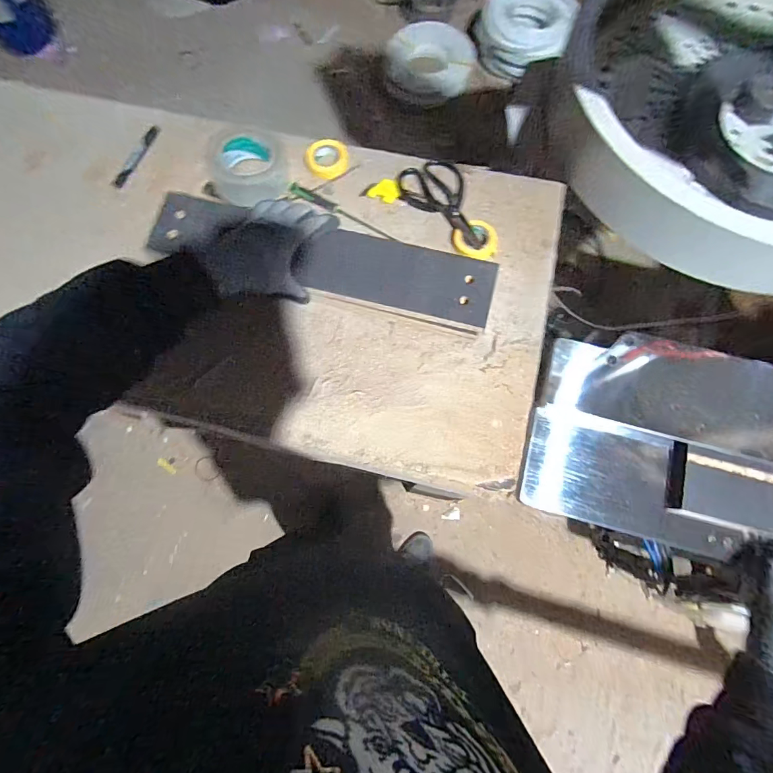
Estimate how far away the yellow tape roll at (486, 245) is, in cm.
62.2
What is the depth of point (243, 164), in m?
0.616
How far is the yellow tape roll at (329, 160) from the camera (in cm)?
67.0
